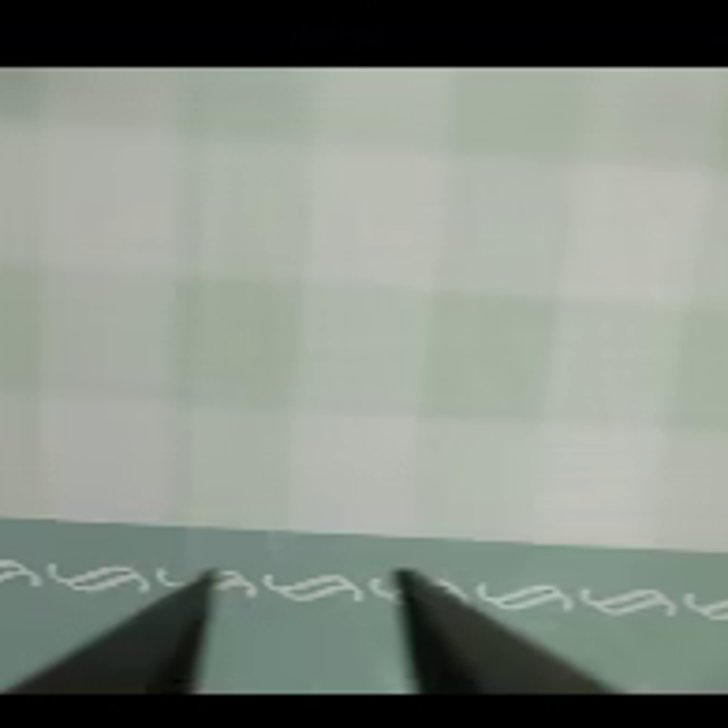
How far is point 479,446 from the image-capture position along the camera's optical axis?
292 mm

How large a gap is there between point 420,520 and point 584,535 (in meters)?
0.06

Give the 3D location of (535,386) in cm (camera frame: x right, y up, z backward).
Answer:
(5.7, -0.8, -29.0)

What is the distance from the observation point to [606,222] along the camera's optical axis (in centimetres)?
28.3

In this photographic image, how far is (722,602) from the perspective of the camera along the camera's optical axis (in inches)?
12.14

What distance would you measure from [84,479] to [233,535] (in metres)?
0.05

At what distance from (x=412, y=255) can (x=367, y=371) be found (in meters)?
0.04

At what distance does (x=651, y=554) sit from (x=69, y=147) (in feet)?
0.78

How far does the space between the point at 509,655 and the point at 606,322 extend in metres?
0.17

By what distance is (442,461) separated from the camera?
0.29 m

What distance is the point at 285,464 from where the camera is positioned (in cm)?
28.6

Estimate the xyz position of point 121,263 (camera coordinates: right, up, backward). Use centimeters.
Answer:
(-7.7, 3.2, -27.0)

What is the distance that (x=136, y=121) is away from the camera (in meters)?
0.26

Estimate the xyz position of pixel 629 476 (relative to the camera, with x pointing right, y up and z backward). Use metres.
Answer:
(0.090, -0.039, -0.298)

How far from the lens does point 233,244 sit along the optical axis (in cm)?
27.3

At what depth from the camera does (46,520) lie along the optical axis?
27.9 centimetres

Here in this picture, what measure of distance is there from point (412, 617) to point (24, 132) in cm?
18.7

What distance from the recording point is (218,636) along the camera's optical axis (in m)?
0.29
